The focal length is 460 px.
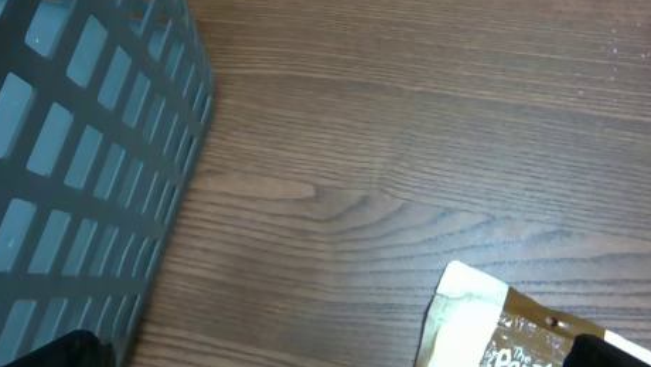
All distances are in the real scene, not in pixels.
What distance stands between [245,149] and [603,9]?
1.006 ft

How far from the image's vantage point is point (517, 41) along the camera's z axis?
36.7 cm

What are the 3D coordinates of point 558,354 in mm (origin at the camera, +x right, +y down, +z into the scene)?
(158, 116, 306)

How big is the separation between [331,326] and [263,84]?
7.73 inches

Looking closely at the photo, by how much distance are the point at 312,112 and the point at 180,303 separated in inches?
6.94

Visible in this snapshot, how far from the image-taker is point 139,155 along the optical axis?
0.831 feet

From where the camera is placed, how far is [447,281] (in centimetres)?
32.5

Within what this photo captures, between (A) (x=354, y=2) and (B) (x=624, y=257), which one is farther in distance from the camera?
(A) (x=354, y=2)

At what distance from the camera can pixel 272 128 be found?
1.198 ft

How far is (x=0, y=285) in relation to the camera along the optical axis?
168 mm

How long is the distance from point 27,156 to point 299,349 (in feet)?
0.722

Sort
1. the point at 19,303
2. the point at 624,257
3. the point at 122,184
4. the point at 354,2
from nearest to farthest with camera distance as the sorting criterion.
the point at 19,303 < the point at 122,184 < the point at 624,257 < the point at 354,2

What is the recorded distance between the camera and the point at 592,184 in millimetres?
334

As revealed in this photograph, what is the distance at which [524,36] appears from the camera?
368 mm

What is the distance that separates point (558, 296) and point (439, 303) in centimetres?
8.2

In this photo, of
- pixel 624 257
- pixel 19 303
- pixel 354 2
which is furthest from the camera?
pixel 354 2

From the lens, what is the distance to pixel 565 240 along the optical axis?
326mm

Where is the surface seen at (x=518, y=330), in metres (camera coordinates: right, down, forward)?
(0.133, 0.102, 0.314)

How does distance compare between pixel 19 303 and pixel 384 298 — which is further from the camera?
pixel 384 298

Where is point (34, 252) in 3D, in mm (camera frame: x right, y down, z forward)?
(-117, 28, 182)

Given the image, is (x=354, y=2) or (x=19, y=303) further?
(x=354, y=2)

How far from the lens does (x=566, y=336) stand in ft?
1.011

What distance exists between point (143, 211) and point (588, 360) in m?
0.248
